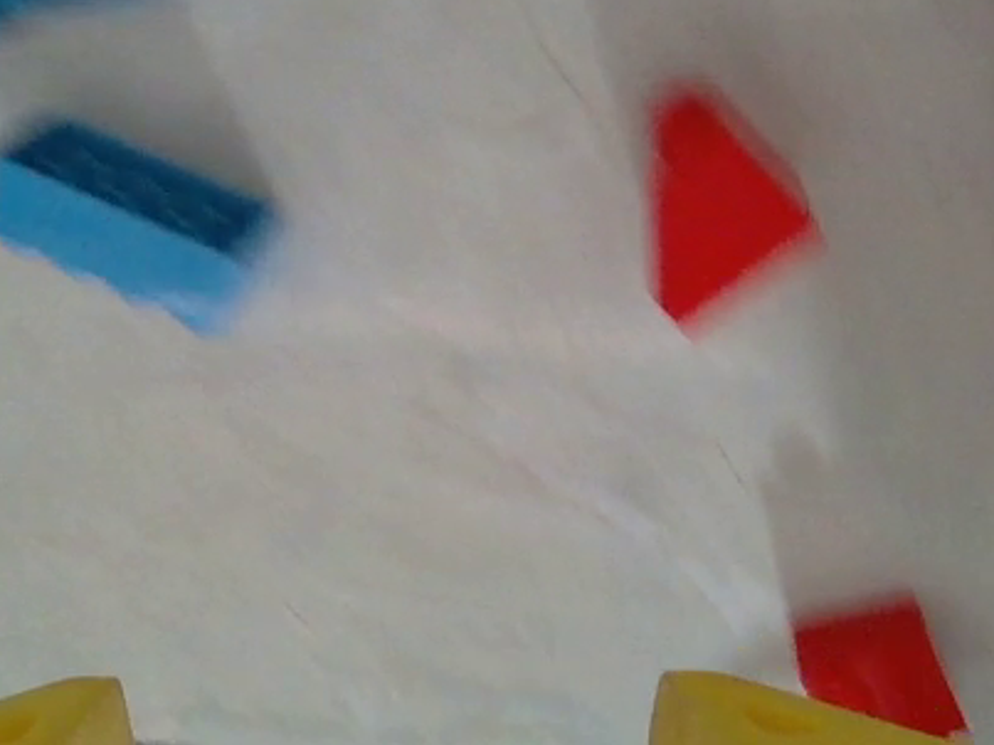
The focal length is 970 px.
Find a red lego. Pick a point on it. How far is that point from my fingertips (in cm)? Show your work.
Where the fingertips would meet: at (386, 723), depth: about 9.3 cm
Red lego: at (731, 208), depth: about 17.8 cm
Forward = object depth - fingertip depth = 17.8 - 9.3 = 8.5 cm
Right of the fingertips: about 6.5 cm
Down from the fingertips: about -6.3 cm
Distance = sqrt(forward^2 + right^2 + down^2) = sqrt(8.5^2 + 6.5^2 + (-6.3)^2) = 12.4 cm
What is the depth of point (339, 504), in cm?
27.7
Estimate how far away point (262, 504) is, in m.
0.284
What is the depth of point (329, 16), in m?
0.211
